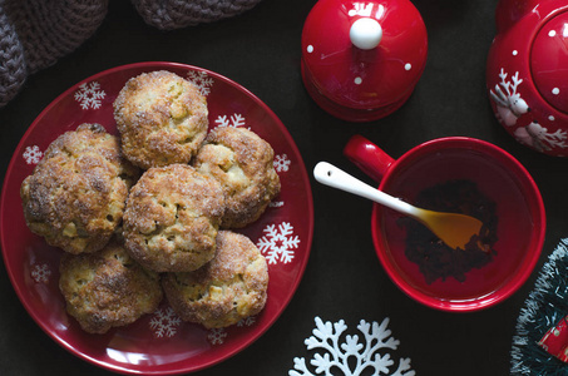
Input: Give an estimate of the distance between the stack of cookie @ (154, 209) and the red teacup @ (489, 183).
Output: 19.9 centimetres
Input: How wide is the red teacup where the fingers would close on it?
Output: 10.0 centimetres
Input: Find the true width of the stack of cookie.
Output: 13.9 centimetres
